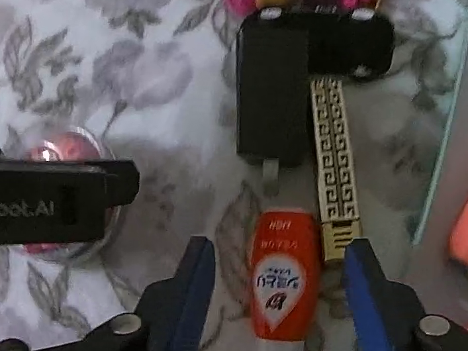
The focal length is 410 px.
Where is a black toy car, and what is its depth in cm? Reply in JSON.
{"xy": [351, 46], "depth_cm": 18.4}
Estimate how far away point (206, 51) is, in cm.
21.7
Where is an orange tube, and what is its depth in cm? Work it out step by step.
Location: (283, 287)
Edges: (250, 301), (316, 303)
Apparent size = sqrt((316 - 250)^2 + (303 - 301)^2) = 66 px
True size: about 2.5 cm
Distance from the camera = focal length * true size / apparent size = 410 * 2.5 / 66 = 15.5 cm
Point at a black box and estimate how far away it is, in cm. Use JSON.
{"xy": [272, 92], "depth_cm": 15.6}
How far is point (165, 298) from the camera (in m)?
0.088
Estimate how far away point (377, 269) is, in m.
0.100
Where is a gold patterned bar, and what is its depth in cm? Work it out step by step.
Location: (338, 161)
Edges: (315, 171), (354, 166)
Apparent size = sqrt((354 - 315)^2 + (171 - 166)^2) = 39 px
True size: about 1.6 cm
Distance from the camera = focal length * true size / apparent size = 410 * 1.6 / 39 = 16.8 cm
